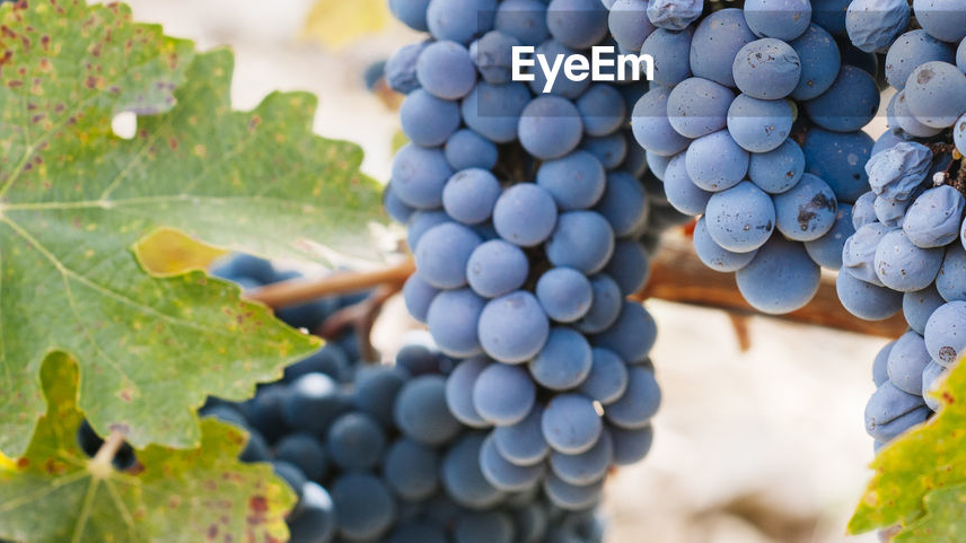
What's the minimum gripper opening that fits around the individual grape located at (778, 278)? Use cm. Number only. 1.5
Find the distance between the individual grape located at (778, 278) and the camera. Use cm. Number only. 31.3
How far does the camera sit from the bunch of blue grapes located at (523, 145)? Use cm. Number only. 35.1
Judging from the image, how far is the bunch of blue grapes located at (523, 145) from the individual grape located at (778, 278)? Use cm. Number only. 6.6
